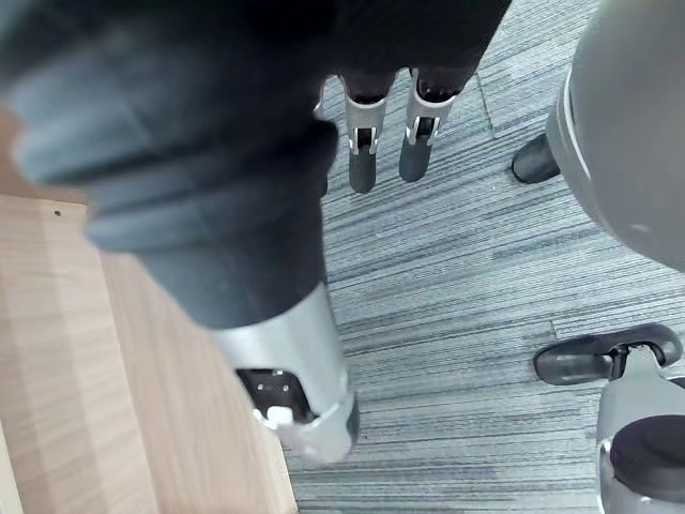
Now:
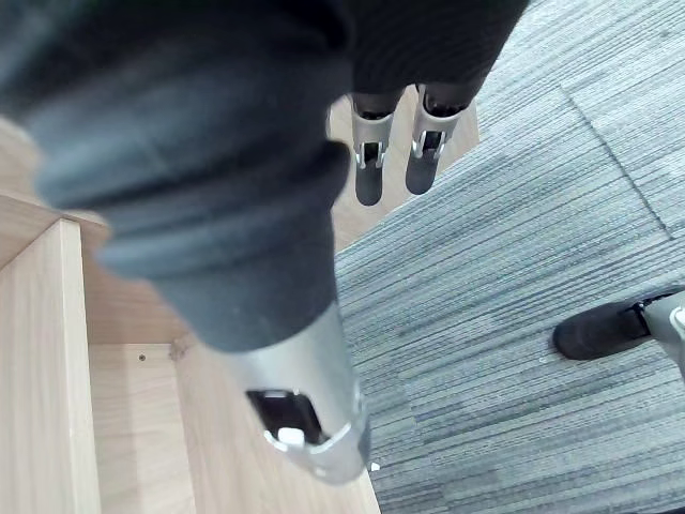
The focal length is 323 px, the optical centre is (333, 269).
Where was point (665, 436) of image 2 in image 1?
[445, 295]
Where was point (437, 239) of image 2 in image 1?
hidden
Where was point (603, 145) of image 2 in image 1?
hidden
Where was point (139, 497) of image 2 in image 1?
[62, 319]
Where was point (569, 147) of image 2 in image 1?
hidden
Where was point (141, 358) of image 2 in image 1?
[56, 213]
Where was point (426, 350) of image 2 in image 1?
hidden
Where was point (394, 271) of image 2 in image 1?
hidden
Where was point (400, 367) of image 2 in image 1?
hidden
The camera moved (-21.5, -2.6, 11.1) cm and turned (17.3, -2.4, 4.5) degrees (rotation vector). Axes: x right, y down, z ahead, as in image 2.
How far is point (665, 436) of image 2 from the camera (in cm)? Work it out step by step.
In image 1: (445, 295)
Lens distortion: too large to triangulate
Estimated depth ≈ 42.6 cm
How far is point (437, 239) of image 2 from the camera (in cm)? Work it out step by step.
In image 1: hidden, so can't triangulate
Estimated depth ≈ 61.3 cm
